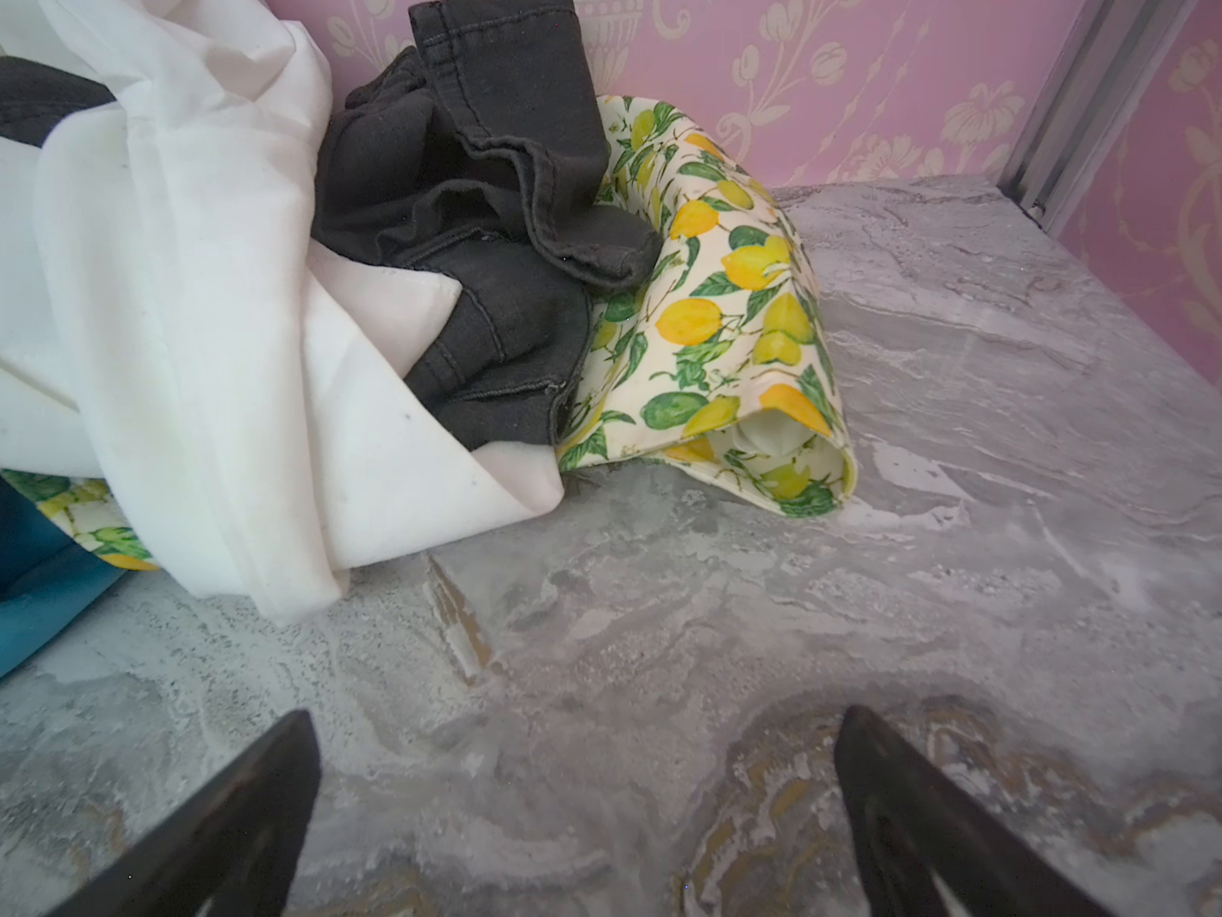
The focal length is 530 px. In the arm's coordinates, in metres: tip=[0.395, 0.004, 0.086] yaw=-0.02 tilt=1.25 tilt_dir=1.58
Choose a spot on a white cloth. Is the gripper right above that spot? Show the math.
White cloth: pixel (274, 457)
Spot straight below the gripper: (590, 828)
Gap right in the image ≈ -0.086 m
Gap up in the image ≈ 0.074 m
Image right, in the arm's axes = (cos(yaw), sin(yaw)) = (cos(-0.02), sin(-0.02)) = (1.000, -0.020)
Image up, in the arm's axes = (-sin(yaw), cos(yaw)) = (0.020, 1.000)
Move = gap right × image right + gap up × image up = -0.086 × (1.000, -0.020) + 0.074 × (0.020, 1.000) = (-0.085, 0.076) m
New position = tip + move = (0.395, 0.004) + (-0.085, 0.076) = (0.310, 0.080) m
Length of the move = √((-0.085)² + 0.076²) = 0.114 m
Lined up (within 0.02 m)? 0.114 ≥ 0.02, so no
